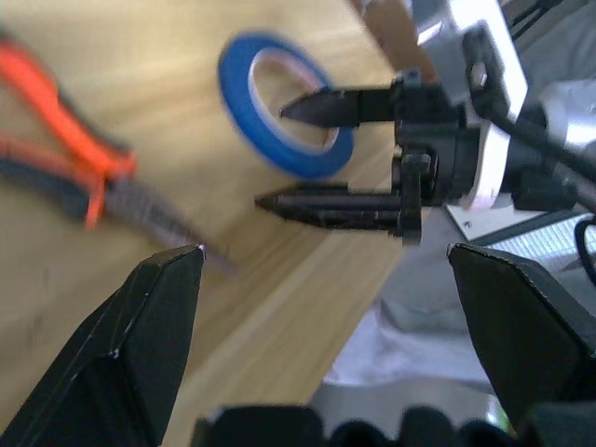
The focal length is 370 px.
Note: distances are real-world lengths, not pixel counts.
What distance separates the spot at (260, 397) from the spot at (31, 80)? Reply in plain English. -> roughly 16.6 centimeters
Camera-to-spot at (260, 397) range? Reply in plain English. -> The depth is 17.2 centimeters.
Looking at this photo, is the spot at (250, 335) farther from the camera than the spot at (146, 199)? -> yes
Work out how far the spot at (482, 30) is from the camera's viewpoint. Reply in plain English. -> Maybe 12.4 centimeters.
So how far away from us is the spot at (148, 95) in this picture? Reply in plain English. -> The camera is 18.7 centimeters from the spot at (148, 95).
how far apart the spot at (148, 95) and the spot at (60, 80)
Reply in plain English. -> ~3.9 centimeters
